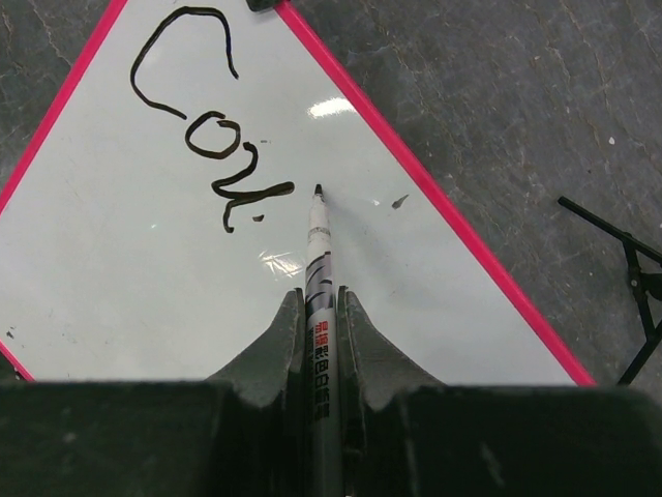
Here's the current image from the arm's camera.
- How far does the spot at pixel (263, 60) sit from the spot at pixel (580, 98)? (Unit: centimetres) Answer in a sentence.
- The real-world distance between the spot at pixel (580, 98) and the spot at pixel (263, 60) is approximately 38.6 centimetres.
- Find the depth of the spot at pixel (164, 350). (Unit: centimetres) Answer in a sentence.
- The camera sees the spot at pixel (164, 350) at a depth of 24.9 centimetres.
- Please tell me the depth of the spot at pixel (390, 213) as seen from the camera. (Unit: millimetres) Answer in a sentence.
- Seen from the camera, the spot at pixel (390, 213) lies at a depth of 183 millimetres.
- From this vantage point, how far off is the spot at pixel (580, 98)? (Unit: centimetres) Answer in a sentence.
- The range from the camera to the spot at pixel (580, 98) is 44.1 centimetres.
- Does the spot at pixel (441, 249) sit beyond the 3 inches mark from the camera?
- Yes
